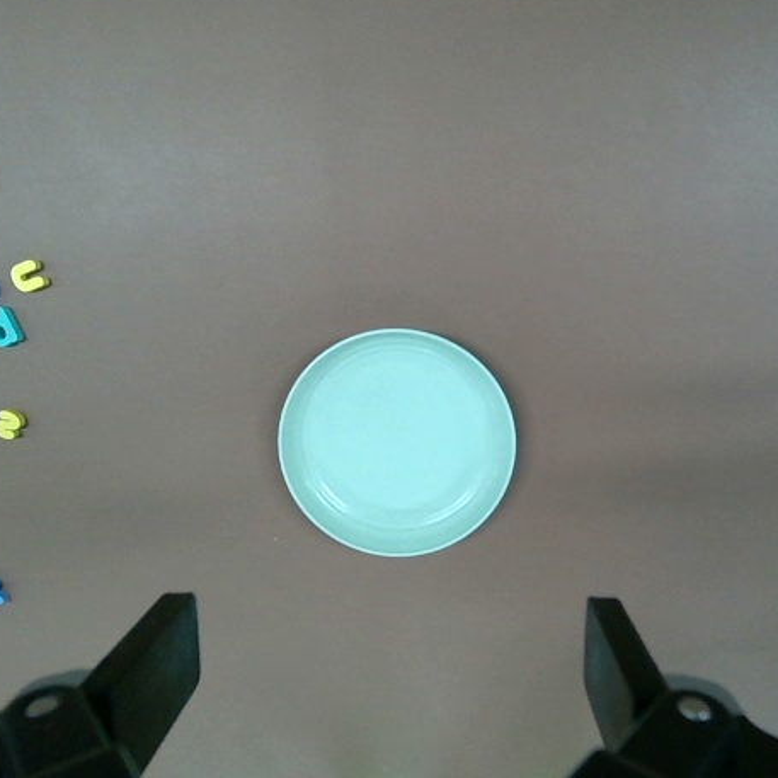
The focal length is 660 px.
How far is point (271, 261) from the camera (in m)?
0.547
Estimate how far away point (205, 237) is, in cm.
54.4
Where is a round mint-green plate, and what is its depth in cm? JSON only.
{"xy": [397, 438], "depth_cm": 57.1}
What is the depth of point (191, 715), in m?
0.635
